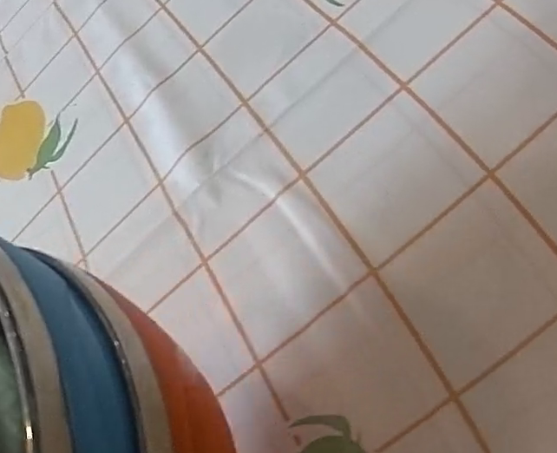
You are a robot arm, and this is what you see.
Comparing point (305, 145) and point (552, 155), the more distant object is point (305, 145).
Point (199, 194) and point (513, 448) differ in depth, and the closer of them is point (513, 448).
Given point (49, 345) and point (102, 112), the farther one from the lens is point (102, 112).
Point (362, 182) has a depth from the camera of 217 millimetres.
